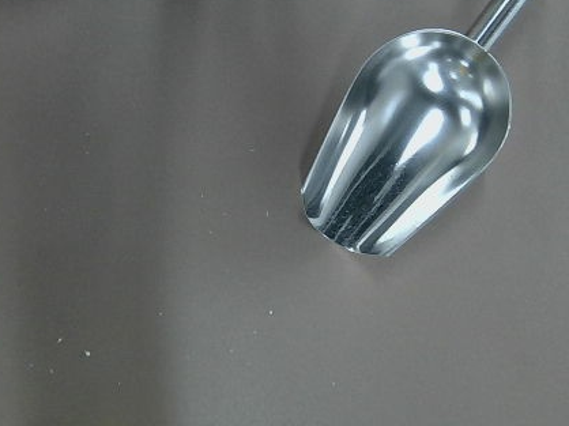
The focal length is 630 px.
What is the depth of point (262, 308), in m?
0.404
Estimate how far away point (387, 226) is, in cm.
39.5
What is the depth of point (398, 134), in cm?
39.0
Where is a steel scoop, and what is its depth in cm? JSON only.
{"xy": [419, 125], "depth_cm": 39.1}
